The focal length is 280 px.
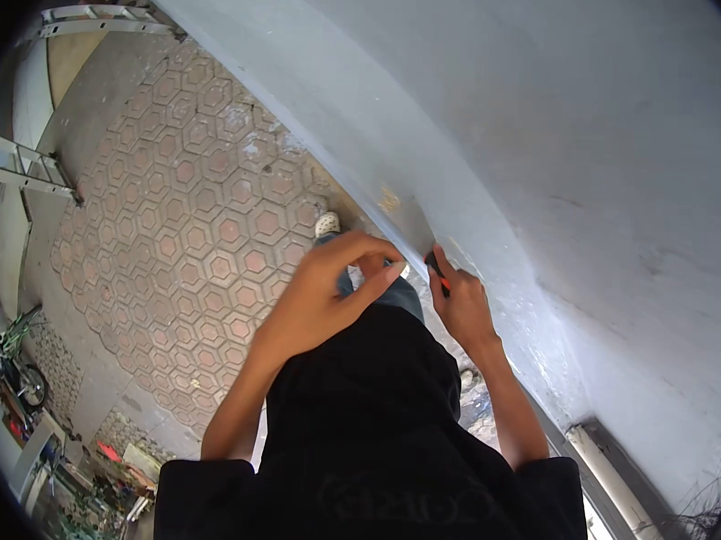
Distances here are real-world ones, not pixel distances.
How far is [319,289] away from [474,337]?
9.22 inches

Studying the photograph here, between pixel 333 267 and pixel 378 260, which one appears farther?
pixel 378 260

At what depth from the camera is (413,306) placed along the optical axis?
0.766 meters

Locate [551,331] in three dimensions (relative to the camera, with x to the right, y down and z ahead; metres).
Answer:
(0.456, 0.150, 0.546)

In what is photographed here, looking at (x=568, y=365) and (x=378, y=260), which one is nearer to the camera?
(x=378, y=260)

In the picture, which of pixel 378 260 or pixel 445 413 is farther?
pixel 445 413

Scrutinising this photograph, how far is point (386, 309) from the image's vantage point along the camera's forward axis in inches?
17.87

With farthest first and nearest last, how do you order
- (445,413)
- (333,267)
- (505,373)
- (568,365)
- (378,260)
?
1. (568,365)
2. (445,413)
3. (505,373)
4. (378,260)
5. (333,267)

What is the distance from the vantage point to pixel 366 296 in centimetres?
24.0

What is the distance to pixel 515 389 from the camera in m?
0.325

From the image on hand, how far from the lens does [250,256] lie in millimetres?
1289

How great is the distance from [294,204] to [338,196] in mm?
203

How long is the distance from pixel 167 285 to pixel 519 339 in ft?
5.313

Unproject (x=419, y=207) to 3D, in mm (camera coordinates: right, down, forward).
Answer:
(96, -103, 441)

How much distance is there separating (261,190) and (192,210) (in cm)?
38.4

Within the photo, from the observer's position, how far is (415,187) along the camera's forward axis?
433 mm

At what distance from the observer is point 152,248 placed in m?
1.230

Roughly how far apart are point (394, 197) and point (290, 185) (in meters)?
0.883

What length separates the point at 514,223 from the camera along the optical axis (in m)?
0.399

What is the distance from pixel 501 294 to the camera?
0.514 metres

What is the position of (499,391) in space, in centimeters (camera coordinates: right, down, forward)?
(19.1, 17.1, 32.9)

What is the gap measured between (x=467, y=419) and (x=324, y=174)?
3.621ft

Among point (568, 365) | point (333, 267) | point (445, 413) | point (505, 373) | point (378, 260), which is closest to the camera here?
point (333, 267)
